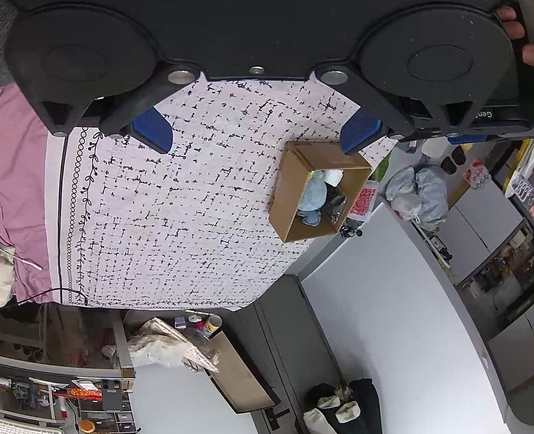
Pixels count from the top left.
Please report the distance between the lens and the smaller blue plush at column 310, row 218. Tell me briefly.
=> About 597 millimeters from the camera.
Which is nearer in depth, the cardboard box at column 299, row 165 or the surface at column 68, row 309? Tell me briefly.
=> The cardboard box at column 299, row 165.
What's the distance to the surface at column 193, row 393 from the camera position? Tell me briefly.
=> I'd say 1003 millimeters.
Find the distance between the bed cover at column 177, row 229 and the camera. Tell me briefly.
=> It's roughly 523 millimeters from the lens.
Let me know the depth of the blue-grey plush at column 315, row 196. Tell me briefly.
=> Estimated at 508 millimeters.
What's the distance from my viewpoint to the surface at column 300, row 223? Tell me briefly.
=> The depth is 596 millimeters.
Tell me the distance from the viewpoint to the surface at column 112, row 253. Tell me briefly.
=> 496 millimeters, roughly.
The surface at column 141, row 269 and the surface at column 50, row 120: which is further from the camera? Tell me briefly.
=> I think the surface at column 141, row 269.
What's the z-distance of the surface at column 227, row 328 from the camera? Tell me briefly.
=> Its depth is about 1011 millimeters.
